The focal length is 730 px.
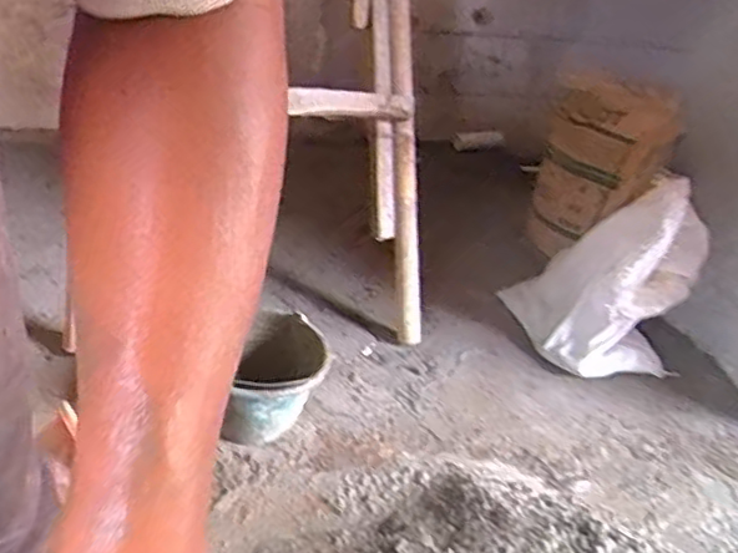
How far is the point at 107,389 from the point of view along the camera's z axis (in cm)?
24.7

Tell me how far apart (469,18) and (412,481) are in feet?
4.56

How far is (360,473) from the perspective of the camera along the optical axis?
3.903 ft

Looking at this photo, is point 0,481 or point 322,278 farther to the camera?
point 322,278

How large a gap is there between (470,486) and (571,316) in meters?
0.46

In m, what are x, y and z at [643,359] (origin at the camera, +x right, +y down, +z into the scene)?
(0.530, 0.160, 1.403)

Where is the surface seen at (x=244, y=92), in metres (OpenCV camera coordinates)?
(-0.045, -0.066, 0.261)

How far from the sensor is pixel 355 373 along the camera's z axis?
1.40 metres

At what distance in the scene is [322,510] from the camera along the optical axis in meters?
1.14

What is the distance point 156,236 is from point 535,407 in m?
1.19

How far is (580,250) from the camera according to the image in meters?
1.46

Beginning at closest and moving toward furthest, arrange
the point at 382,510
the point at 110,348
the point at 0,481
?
1. the point at 110,348
2. the point at 0,481
3. the point at 382,510

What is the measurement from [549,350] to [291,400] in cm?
56.4

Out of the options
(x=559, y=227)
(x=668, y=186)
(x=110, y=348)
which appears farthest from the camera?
(x=559, y=227)

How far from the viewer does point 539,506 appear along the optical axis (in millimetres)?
1104

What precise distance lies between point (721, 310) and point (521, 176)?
779 mm

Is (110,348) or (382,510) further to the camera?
(382,510)

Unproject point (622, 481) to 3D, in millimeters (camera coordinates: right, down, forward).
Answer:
(419, 339, 1200)

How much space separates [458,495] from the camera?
44.71 inches

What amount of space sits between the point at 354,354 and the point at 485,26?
1097 mm

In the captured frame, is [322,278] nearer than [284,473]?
No

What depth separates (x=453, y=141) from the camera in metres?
2.24

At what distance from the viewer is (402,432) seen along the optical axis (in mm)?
1286
